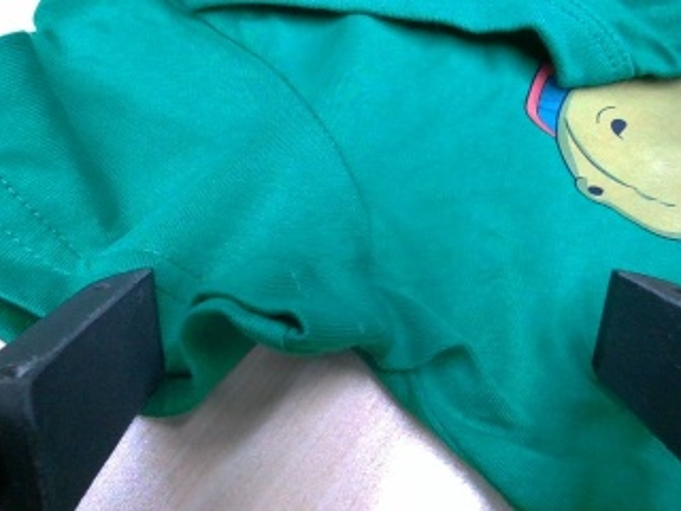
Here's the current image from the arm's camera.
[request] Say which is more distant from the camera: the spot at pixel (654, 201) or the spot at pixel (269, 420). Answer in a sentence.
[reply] Seen from the camera, of the spot at pixel (654, 201) and the spot at pixel (269, 420) the further one is the spot at pixel (654, 201).
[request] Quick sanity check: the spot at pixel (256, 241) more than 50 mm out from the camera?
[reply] yes
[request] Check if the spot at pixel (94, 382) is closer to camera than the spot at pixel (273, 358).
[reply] yes
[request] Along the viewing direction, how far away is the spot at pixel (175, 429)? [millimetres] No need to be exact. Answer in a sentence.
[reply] Seen from the camera, the spot at pixel (175, 429) lies at a depth of 88 mm.
